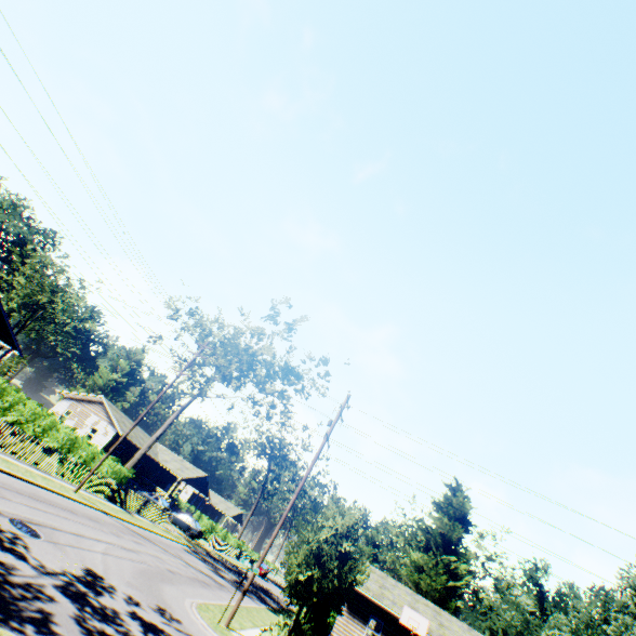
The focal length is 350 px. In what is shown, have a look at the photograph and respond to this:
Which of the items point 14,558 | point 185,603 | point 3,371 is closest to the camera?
point 14,558

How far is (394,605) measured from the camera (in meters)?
25.1

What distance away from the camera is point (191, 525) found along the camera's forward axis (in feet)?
131

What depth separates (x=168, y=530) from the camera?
103ft

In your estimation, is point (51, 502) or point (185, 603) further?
point (51, 502)

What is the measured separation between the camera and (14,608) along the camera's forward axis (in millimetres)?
6616

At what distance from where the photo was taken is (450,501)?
131ft

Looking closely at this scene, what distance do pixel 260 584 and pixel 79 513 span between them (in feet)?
108

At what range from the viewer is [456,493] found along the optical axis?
39.0m

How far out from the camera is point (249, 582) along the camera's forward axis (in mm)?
15339

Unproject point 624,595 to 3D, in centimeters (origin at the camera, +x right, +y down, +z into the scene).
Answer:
(3793, 3443, 4263)

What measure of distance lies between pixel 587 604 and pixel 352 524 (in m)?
68.3

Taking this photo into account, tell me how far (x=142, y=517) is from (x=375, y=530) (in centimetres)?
4724

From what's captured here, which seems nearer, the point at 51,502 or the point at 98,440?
the point at 51,502

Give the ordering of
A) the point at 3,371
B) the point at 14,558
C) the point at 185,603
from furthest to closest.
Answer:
the point at 3,371
the point at 185,603
the point at 14,558

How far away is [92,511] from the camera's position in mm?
19204

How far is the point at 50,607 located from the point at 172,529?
3202 cm

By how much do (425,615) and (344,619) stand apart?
6.20 m

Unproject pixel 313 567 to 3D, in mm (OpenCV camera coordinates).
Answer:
(-211, 11475, 15859)

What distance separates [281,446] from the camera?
57.5 m

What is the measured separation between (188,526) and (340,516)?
1223 inches

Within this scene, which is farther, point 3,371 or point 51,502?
point 3,371

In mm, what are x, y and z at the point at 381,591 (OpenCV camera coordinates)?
(4862, 20983, 26464)
